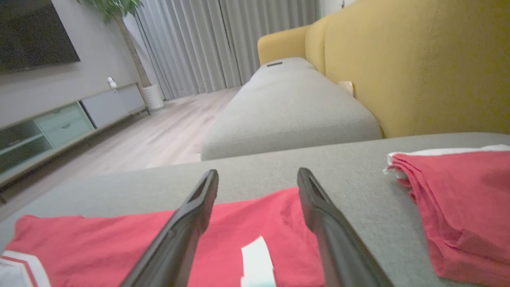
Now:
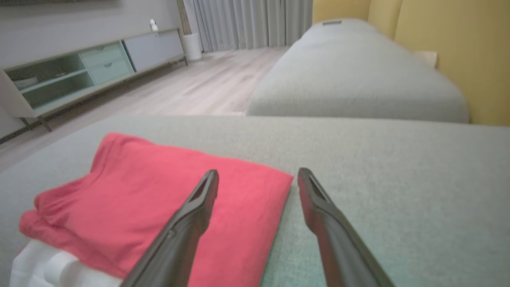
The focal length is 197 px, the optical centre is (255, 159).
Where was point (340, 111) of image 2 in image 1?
[277, 143]
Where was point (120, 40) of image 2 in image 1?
[77, 101]
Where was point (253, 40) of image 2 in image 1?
[211, 84]
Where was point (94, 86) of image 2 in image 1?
[52, 149]
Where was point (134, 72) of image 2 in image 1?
[95, 129]
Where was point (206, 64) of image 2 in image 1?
[168, 111]
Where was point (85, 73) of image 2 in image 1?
[42, 137]
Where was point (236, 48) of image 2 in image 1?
[197, 92]
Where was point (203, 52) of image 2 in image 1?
[165, 100]
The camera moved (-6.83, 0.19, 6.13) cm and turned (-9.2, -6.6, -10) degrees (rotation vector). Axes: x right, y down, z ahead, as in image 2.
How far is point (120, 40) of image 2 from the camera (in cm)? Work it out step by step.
Same point in image 1: (77, 101)
Lens distortion: too large to triangulate
Estimated depth ~ 189.2 cm
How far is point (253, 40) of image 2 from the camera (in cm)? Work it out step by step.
Same point in image 1: (211, 84)
Lens distortion: small
With the camera's turn undone = (211, 84) rotated by (9.2, 6.6, 10) degrees = (249, 42)
Parallax in x = 249 - 253 = -4 px, too small to triangulate
Estimated depth ~ 343.8 cm
